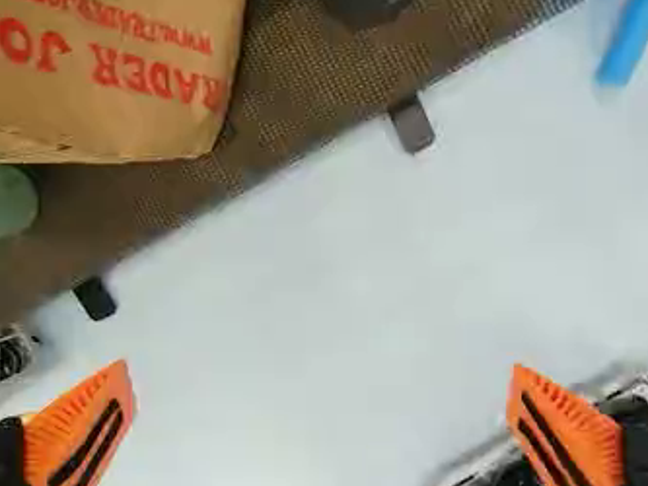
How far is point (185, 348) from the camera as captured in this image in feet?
3.745

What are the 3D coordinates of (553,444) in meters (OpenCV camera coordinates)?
(0.072, 0.063, 0.142)

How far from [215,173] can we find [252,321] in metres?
0.725

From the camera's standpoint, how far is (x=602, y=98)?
963 mm

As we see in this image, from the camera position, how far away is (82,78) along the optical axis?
28.9 cm

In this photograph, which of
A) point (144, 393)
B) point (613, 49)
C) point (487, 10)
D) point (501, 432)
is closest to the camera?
point (487, 10)

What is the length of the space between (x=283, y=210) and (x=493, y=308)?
1.707ft

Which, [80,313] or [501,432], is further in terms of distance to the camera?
[80,313]

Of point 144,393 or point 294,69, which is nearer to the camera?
point 294,69

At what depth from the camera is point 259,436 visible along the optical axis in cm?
112.7

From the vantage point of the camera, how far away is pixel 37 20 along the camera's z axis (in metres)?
0.267

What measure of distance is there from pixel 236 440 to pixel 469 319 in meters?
0.645

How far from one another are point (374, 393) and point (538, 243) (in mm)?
495

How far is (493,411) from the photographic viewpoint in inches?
40.78

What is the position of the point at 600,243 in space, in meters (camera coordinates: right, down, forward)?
(0.580, 0.002, 0.979)

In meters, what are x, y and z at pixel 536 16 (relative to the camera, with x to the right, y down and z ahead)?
(0.167, -0.178, 0.379)

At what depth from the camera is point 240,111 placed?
426 mm

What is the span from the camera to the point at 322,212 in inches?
42.01

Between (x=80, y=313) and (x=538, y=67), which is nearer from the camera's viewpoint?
(x=538, y=67)

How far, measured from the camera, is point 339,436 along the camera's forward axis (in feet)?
3.594

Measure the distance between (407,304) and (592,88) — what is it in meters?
0.580

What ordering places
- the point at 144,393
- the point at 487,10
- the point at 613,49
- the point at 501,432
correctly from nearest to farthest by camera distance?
1. the point at 487,10
2. the point at 613,49
3. the point at 501,432
4. the point at 144,393

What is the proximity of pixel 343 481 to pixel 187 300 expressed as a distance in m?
0.586
